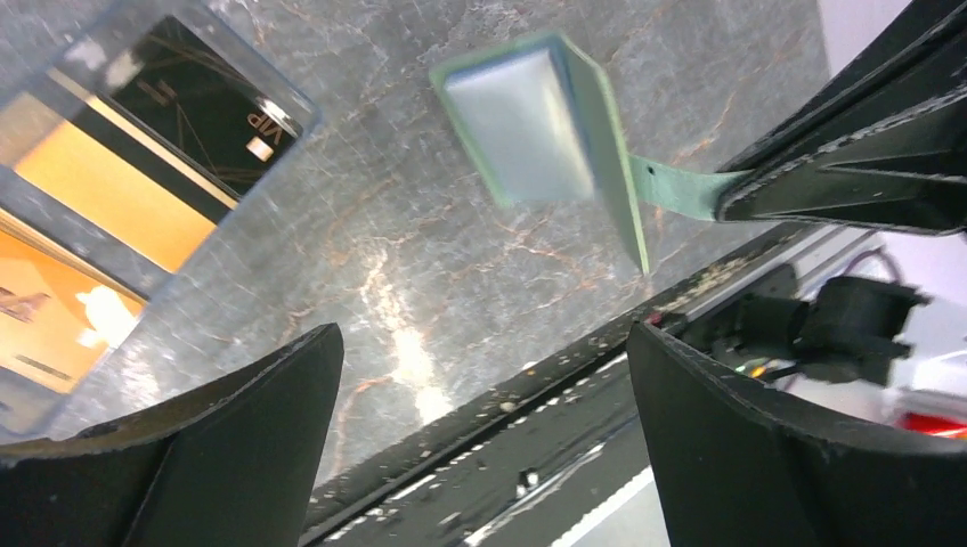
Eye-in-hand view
<question>How wide must the gripper open to fit around the black VIP card seen at 186,96?</question>
<answer>About 0.053 m.</answer>
<question>Estimate how far from the lens the black VIP card seen at 186,96 is.</question>
<answer>About 0.259 m.</answer>
